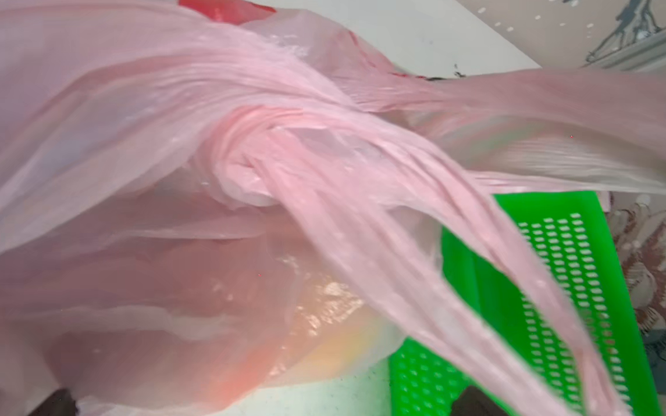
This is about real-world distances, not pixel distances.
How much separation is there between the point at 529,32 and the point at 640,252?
1.267 ft

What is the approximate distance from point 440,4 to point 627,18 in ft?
1.145

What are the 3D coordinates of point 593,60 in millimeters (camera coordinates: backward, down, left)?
(-817, -261, -473)

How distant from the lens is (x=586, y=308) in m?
0.445

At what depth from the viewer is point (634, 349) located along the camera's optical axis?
42.0 cm

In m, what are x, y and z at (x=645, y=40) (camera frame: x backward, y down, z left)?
(-0.771, -0.274, -0.528)

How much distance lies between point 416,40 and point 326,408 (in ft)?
1.375

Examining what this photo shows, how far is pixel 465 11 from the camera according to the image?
64.3 cm

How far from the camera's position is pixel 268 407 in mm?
258

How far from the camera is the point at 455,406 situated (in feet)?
0.347

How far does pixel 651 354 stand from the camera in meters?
0.721

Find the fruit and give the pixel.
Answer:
(330, 326)

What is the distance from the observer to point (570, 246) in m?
0.465

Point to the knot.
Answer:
(238, 144)

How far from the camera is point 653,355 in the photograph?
72.0cm
